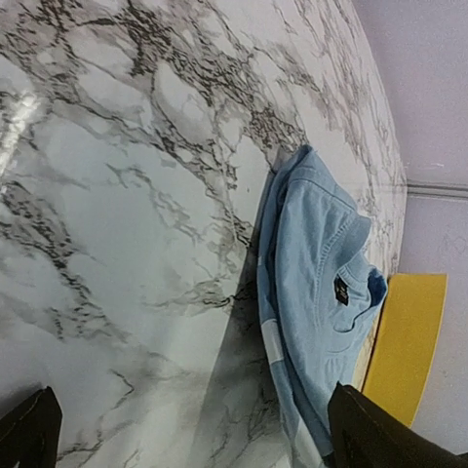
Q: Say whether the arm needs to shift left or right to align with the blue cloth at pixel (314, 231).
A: Right.
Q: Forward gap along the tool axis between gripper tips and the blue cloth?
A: 10.8 cm.
